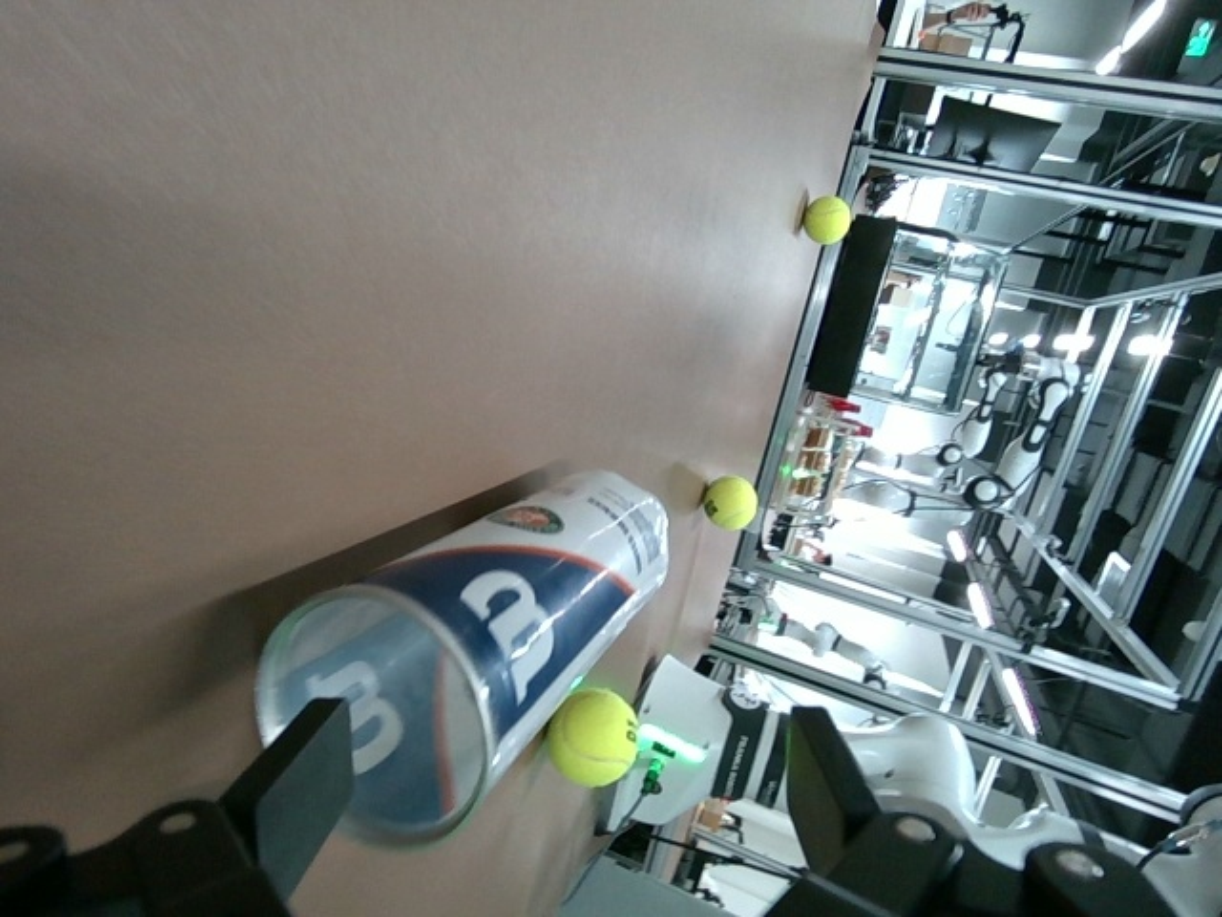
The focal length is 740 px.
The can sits twenty centimetres from the camera.
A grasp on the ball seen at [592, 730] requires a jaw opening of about six centimetres.
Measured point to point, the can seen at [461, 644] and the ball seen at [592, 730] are thirty-five centimetres apart.
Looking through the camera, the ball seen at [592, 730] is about fifty-two centimetres away.
